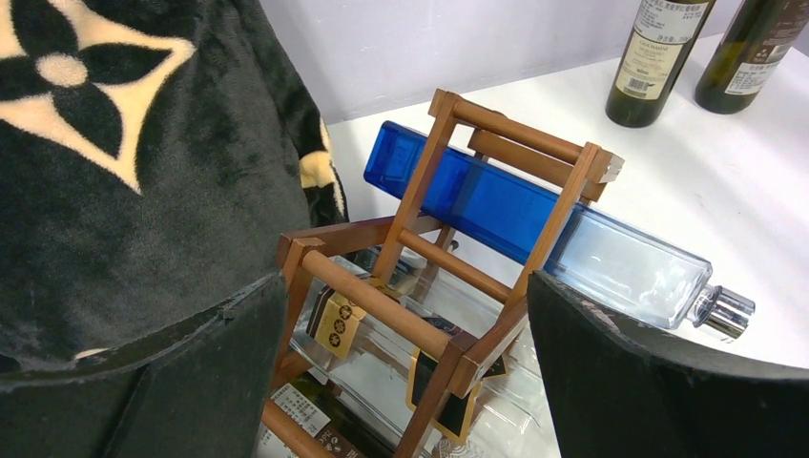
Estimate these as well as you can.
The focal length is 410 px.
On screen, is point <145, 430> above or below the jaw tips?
Point <145, 430> appears below the jaw tips in the picture.
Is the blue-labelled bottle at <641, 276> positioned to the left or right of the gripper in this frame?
My answer: right.
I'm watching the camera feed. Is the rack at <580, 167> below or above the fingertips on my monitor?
The rack at <580, 167> appears above the fingertips in the 2D image.
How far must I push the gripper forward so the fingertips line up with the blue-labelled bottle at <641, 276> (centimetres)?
Roughly 7.6 centimetres ahead of the tips.
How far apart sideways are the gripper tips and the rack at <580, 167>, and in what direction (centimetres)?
About 10.8 centimetres to the right, I think.
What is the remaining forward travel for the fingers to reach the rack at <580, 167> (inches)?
Looks like 4.4 inches.
